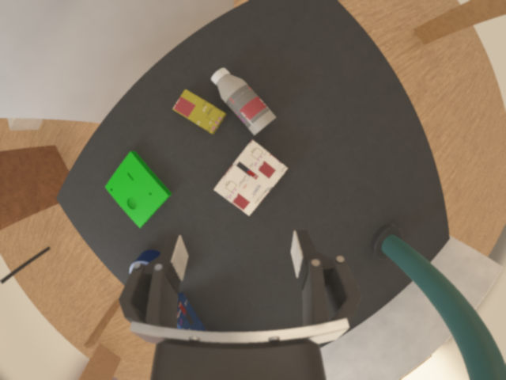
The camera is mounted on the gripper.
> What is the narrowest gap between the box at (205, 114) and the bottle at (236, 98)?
around 1.2 cm
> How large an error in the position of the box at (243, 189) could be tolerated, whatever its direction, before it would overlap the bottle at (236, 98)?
around 0.8 cm
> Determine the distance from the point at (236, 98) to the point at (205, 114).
around 6.0 cm
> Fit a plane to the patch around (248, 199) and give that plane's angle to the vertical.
around 90°
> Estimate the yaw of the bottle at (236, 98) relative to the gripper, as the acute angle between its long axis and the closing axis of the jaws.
around 52°
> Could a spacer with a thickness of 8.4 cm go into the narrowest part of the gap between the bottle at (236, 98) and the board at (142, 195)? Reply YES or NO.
YES
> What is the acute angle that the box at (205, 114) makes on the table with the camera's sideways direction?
around 34°
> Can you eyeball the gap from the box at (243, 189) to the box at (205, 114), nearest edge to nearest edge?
around 5.9 cm
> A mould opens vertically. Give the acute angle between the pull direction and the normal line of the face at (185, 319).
around 90°
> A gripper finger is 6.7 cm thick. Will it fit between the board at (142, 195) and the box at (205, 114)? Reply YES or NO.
YES
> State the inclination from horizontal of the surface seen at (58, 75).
around 90°
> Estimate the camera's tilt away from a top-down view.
around 13°
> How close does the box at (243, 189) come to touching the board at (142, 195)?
around 8.7 cm
